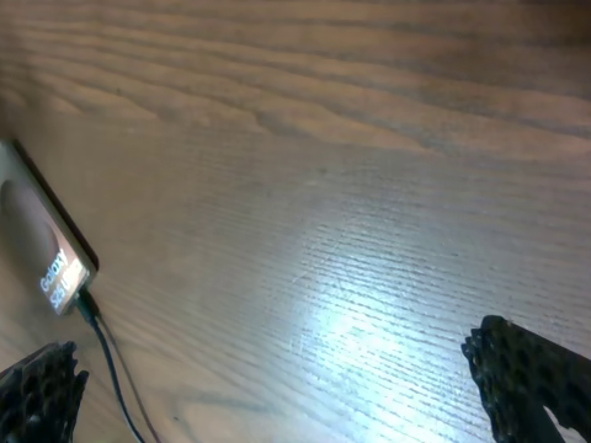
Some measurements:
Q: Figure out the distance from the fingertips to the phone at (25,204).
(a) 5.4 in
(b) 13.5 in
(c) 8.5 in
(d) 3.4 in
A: (b) 13.5 in
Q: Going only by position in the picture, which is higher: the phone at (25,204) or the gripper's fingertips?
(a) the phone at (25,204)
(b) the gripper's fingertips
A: (a) the phone at (25,204)
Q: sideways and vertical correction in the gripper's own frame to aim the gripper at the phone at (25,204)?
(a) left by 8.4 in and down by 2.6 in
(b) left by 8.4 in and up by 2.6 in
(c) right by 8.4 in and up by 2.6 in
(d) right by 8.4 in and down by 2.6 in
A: (a) left by 8.4 in and down by 2.6 in
